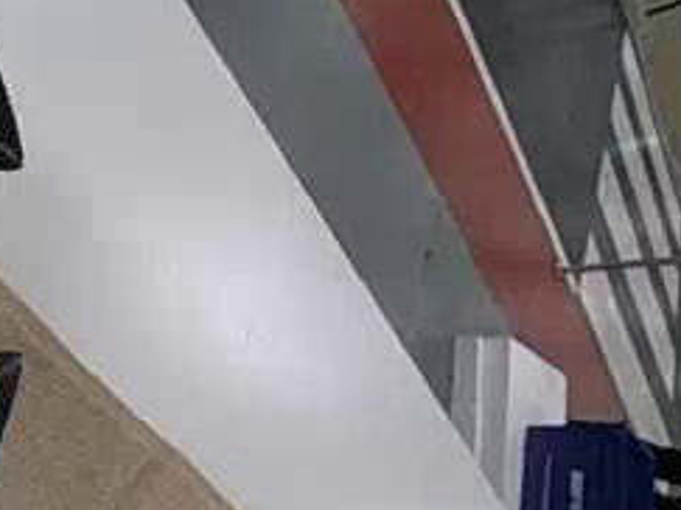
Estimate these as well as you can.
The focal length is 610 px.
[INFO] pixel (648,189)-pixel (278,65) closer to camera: pixel (278,65)
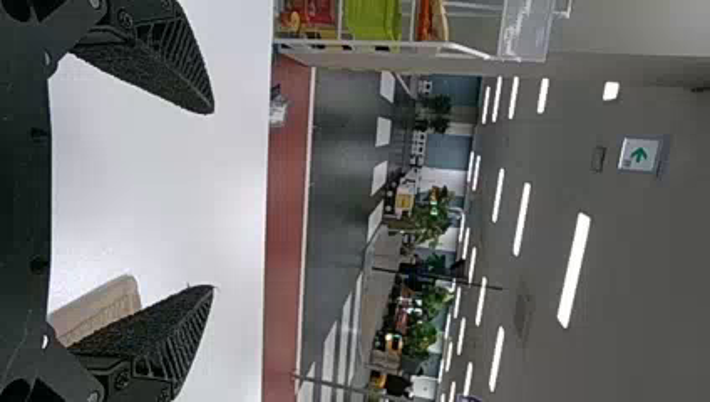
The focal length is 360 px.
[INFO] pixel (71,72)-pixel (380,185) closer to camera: pixel (71,72)
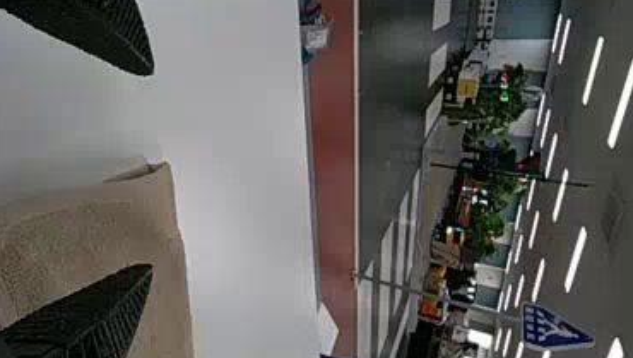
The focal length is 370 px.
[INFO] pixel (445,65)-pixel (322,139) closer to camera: pixel (322,139)
